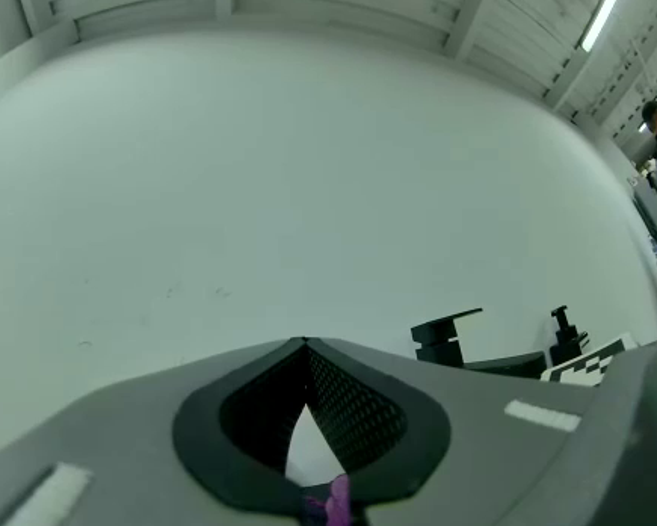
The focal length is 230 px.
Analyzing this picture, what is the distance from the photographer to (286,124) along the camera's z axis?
0.465m

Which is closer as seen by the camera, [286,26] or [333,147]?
[333,147]

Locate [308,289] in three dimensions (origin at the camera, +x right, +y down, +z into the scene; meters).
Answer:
(-0.028, 0.038, 0.324)

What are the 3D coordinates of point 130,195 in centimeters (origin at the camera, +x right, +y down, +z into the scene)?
(-34.8, -10.9, 30.4)

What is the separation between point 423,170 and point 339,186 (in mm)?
235

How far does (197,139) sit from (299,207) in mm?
281

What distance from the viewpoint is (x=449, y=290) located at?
37.5 cm

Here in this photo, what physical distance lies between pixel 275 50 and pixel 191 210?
862 mm

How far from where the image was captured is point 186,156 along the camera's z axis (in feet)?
1.202

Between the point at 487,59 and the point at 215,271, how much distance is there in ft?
9.318

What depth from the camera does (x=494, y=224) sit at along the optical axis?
47.7 centimetres

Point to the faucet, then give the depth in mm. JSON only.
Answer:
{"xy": [450, 333], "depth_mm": 265}

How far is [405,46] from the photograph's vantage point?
118.7 centimetres

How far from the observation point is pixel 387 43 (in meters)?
1.099

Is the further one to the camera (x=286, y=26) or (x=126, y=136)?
(x=286, y=26)

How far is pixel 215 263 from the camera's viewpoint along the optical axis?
305 mm

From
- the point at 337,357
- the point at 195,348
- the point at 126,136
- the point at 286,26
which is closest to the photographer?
the point at 337,357

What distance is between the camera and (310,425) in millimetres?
256
